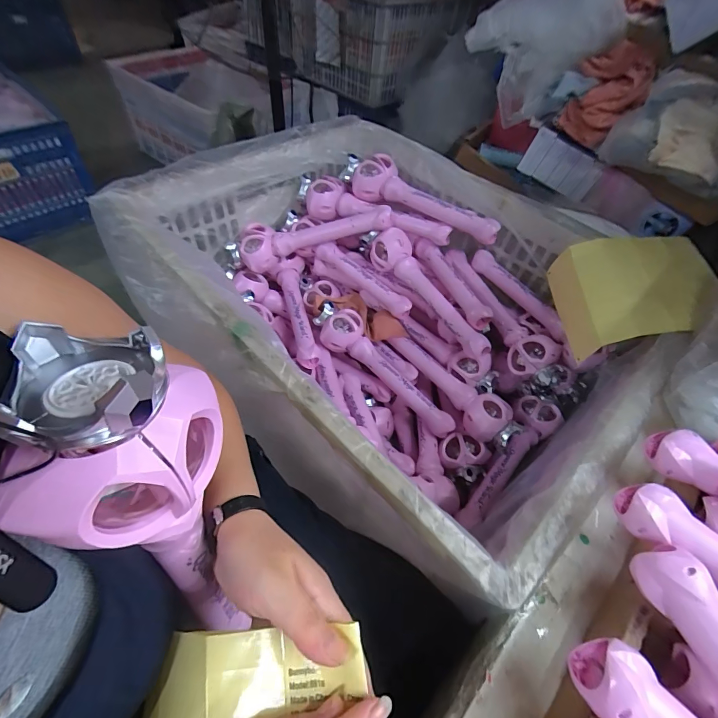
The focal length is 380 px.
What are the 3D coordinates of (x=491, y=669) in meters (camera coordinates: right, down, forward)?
(0.111, 0.259, 0.314)

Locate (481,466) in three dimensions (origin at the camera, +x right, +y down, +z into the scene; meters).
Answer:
(0.235, 0.205, 0.716)

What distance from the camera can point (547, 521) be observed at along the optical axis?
36.9 centimetres

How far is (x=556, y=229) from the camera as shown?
0.71 m

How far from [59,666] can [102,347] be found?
0.555 feet

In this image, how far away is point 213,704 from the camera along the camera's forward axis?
0.22 m

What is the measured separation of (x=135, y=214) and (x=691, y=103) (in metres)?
0.87

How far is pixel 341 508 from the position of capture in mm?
573

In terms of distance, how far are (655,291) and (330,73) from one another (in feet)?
5.40

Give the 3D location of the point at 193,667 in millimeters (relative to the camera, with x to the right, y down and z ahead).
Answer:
(-105, 195, 238)

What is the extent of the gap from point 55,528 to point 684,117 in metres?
0.86

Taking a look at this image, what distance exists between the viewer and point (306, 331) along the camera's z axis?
785 millimetres

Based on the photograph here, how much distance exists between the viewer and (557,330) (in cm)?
73.6

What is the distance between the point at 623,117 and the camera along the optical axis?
0.63 metres

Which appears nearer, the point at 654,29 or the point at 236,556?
the point at 236,556

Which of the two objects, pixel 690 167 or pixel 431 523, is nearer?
pixel 431 523

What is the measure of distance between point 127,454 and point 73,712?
0.15 metres

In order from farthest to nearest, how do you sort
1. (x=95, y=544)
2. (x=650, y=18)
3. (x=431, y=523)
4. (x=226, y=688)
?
(x=650, y=18)
(x=431, y=523)
(x=226, y=688)
(x=95, y=544)

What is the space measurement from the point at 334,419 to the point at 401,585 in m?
0.24

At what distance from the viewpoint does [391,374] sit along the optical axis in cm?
76.5

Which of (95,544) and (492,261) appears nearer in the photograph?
(95,544)

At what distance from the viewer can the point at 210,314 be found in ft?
1.68

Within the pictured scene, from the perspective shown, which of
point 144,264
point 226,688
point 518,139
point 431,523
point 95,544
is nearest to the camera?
point 95,544
